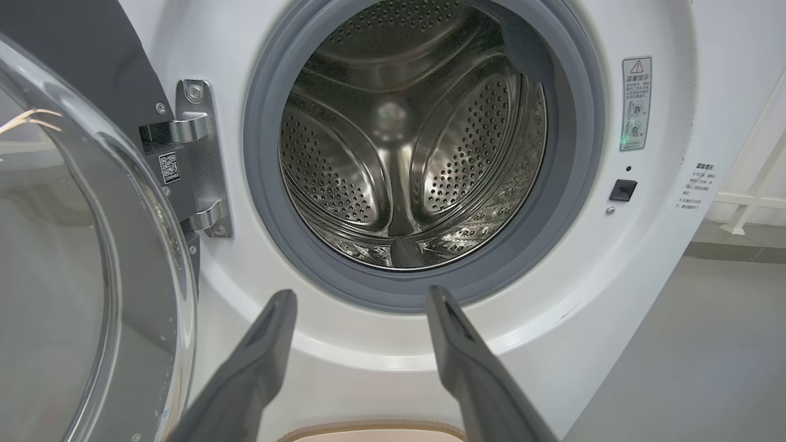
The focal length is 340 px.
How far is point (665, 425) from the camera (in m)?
0.586
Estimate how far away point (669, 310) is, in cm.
87.7
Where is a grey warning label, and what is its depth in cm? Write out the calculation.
Position in the image: (637, 66)
Opposite edges: (634, 149), (637, 58)
Span in pixels = sqrt((637 - 634)**2 + (149 - 58)**2) = 91 px
Real span ~ 7.7 cm
Depth = focal length * real span / span in pixels = 340 * 7.7 / 91 = 28.8 cm
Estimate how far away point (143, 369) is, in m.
0.193
